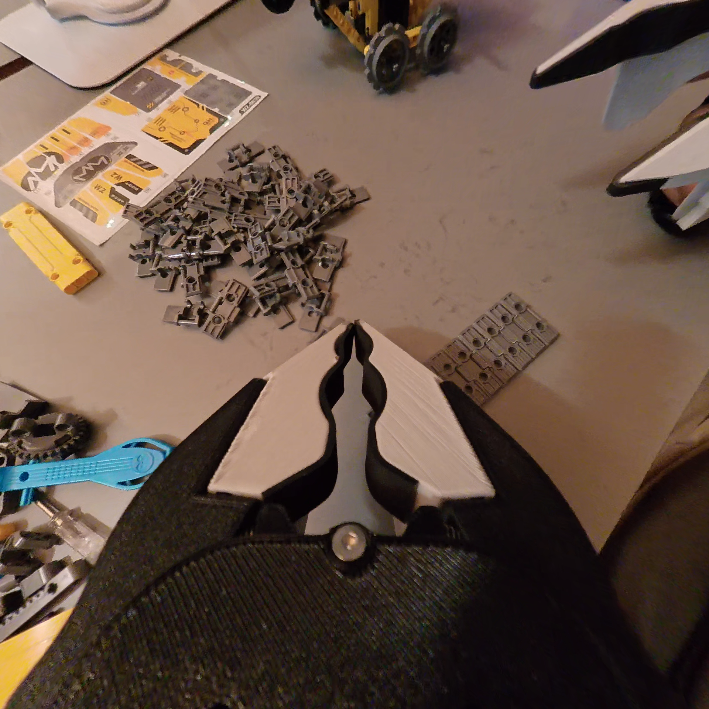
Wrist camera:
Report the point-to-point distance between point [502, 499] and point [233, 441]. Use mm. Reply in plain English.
My estimate is 64 millimeters.
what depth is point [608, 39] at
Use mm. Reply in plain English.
119 millimeters, roughly.
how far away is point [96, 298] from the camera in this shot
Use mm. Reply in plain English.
The camera is 198 millimeters from point [96, 298].
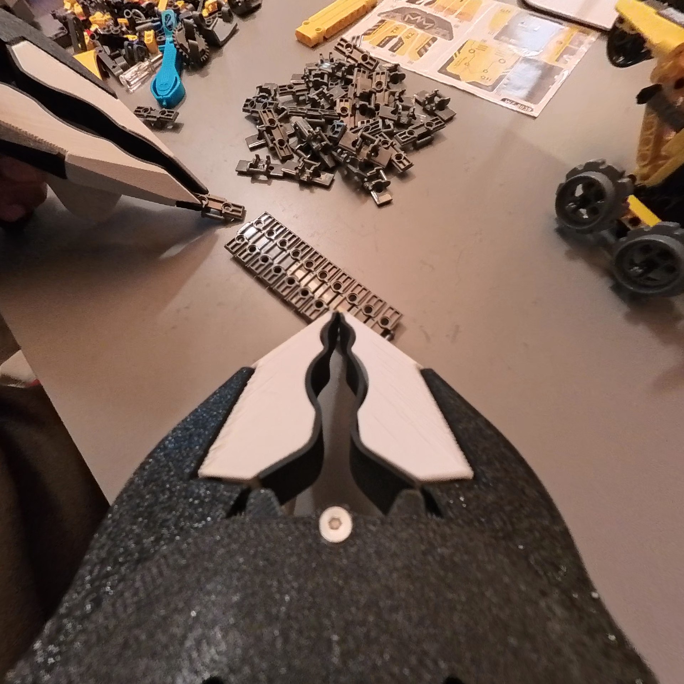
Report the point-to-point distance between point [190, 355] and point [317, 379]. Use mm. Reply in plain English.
My estimate is 109 millimeters.
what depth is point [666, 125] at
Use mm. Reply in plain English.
165 millimeters, roughly.
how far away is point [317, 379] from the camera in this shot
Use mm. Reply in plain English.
The camera is 102 millimeters from point [317, 379].
